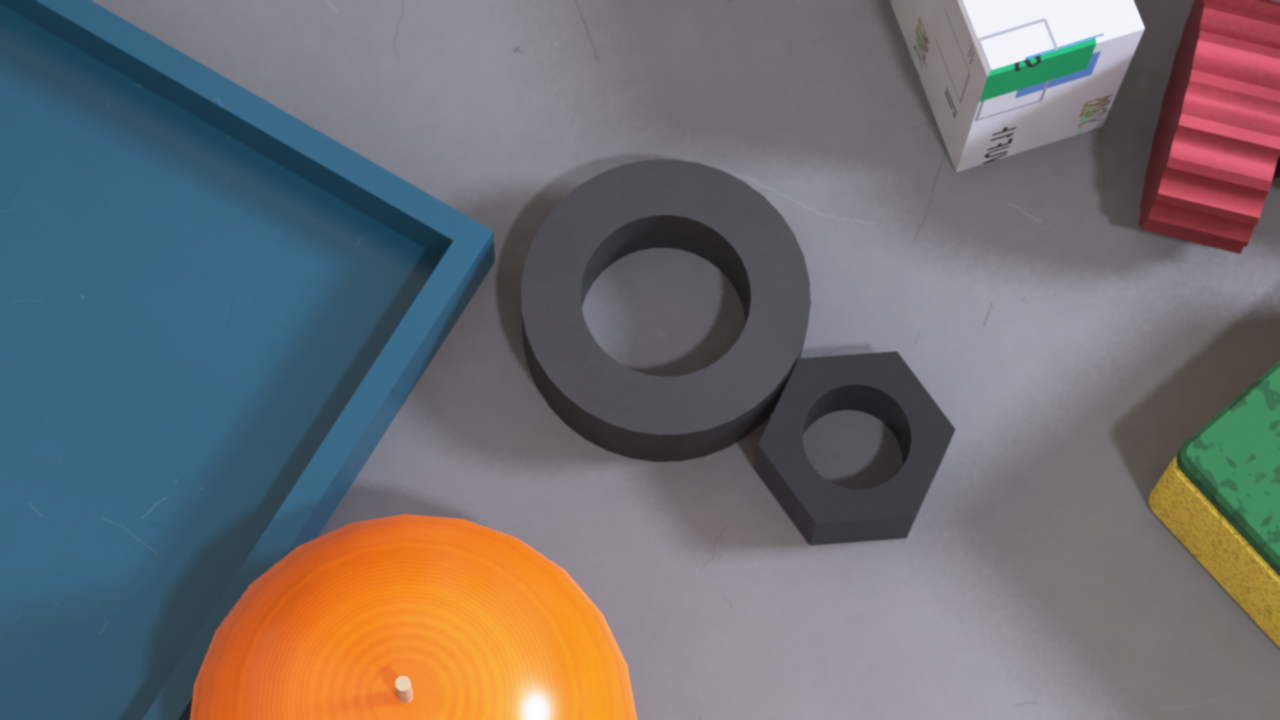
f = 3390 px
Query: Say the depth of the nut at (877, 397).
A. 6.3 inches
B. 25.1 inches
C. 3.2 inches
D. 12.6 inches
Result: B
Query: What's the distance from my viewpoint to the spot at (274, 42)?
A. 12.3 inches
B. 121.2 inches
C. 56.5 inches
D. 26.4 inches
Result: D
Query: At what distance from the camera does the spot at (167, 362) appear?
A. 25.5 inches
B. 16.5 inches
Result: A
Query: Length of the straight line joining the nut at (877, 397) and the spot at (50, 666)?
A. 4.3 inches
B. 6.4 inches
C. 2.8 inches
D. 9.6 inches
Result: B
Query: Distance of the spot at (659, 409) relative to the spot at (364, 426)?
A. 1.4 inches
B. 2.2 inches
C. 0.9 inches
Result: B
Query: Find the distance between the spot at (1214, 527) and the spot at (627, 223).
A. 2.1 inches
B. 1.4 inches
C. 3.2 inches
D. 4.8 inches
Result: D
